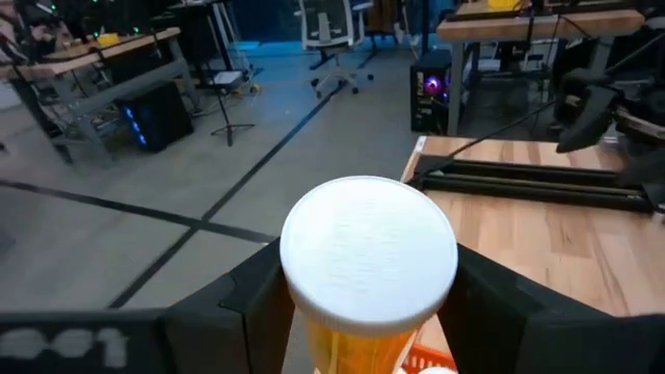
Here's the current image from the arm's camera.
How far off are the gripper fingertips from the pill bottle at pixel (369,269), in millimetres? 35 millimetres
